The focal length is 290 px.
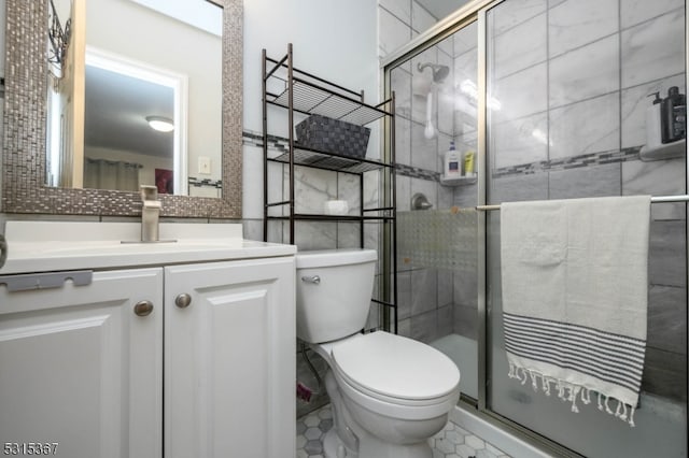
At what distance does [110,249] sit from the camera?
73 cm

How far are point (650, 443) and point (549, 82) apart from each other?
1564mm

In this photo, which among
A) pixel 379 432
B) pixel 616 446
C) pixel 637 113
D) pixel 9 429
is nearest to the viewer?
pixel 9 429

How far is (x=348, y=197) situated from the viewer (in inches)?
63.5

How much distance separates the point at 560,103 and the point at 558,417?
55.9 inches

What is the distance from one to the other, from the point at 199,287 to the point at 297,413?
96cm

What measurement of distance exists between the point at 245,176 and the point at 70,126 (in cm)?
56

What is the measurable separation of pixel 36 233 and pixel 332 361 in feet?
3.23

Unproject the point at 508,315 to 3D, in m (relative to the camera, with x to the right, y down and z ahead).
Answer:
(0.62, 0.33, 1.12)

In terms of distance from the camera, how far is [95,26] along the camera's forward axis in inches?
37.8

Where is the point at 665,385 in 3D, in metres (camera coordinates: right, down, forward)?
(1.17, 0.57, 1.08)

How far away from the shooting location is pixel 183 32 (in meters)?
1.11

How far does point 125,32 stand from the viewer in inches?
39.5

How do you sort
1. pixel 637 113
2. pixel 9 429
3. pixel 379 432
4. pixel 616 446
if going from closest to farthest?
pixel 9 429 < pixel 379 432 < pixel 616 446 < pixel 637 113

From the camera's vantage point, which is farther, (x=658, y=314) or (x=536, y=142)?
(x=536, y=142)

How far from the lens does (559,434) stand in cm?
111

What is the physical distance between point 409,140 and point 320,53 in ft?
2.18

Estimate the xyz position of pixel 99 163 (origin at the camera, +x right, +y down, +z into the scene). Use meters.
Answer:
(-0.80, -0.21, 0.96)

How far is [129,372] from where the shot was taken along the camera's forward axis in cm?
62

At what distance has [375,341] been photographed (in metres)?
1.15

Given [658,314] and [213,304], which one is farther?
[658,314]

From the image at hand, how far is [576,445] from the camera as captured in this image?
1080 mm

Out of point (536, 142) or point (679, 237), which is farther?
point (536, 142)
